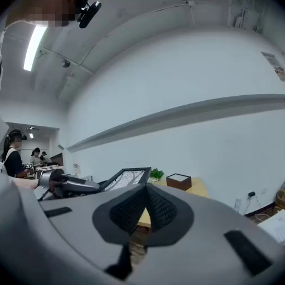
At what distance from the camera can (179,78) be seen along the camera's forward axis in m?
0.769

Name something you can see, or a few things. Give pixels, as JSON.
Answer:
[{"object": "little sign", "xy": [274, 64]}]

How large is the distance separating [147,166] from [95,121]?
1.182 metres

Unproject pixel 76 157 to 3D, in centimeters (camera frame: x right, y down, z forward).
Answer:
(-186.8, 43.6, 204.5)

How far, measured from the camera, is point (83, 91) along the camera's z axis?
70.78 inches

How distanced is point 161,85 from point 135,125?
617mm

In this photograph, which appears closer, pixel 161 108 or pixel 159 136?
pixel 161 108

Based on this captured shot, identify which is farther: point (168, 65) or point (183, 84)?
point (168, 65)

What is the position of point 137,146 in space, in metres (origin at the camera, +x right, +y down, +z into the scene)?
(-0.066, 0.050, 1.156)

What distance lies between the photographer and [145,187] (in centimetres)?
9.9

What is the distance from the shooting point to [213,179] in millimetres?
712

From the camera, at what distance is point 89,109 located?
1.520m

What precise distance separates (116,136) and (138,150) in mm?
471

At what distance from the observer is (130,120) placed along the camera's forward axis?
3.367ft

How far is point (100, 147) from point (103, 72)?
1638 millimetres

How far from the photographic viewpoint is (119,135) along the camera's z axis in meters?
1.309

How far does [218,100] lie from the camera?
0.619m

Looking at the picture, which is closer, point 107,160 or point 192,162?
point 192,162
